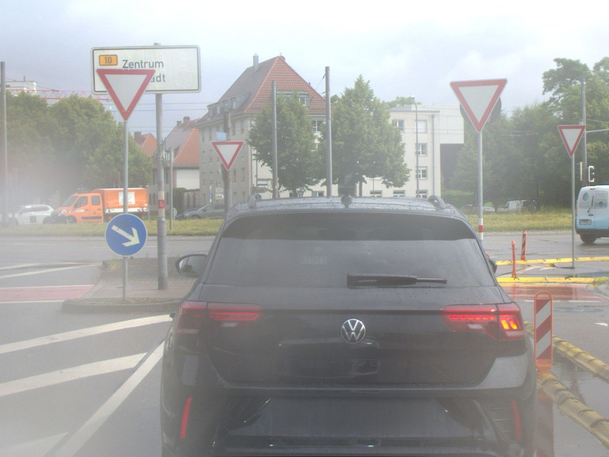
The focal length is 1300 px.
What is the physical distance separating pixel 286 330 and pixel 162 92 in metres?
16.9

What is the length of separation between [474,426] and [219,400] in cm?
112

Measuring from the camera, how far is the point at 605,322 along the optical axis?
36.3 ft

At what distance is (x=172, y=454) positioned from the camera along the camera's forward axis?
5663 millimetres

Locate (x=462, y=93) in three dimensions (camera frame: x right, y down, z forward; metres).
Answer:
(2.20, -1.87, 18.17)

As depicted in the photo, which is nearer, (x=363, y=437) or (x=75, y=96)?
(x=363, y=437)

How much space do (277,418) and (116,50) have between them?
17.2 meters

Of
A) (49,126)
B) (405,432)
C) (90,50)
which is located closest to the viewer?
(405,432)

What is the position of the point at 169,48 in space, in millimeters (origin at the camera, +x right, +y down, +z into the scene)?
(-2305, -3061, 22310)

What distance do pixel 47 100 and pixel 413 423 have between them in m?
17.2

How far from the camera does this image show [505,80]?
18091 mm

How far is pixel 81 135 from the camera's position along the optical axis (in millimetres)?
22160

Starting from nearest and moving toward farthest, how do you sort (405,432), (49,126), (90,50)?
(405,432) < (49,126) < (90,50)

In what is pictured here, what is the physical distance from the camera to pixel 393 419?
563 cm

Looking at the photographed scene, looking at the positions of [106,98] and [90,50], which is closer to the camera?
[106,98]

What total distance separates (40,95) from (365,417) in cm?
1718

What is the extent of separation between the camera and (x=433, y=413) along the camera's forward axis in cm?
558

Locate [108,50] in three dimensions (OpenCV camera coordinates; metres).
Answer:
(-3.34, -3.00, 22.18)

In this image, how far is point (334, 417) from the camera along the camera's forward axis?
5.62 metres

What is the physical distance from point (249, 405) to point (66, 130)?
56.0ft

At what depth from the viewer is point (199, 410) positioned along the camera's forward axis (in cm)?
567

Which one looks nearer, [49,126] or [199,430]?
[199,430]

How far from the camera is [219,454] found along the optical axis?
5669mm
